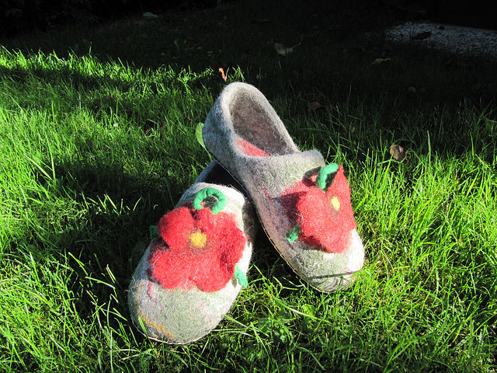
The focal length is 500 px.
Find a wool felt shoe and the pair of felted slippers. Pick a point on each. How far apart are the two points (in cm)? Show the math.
Wool felt shoe: at (286, 188), depth ≈ 50.1 cm
Pair of felted slippers: at (228, 223), depth ≈ 47.4 cm
Gap across the image ≈ 6.6 cm
Depth gap = 50.1 - 47.4 = 2.7 cm
Distance = √(gap across the image² + depth gap²) = √(6.6² + 2.7²) = 7.1 cm
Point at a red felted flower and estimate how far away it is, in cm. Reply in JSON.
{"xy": [196, 249], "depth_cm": 45.6}
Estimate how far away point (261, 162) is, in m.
0.514
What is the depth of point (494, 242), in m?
0.537
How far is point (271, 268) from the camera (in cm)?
55.5
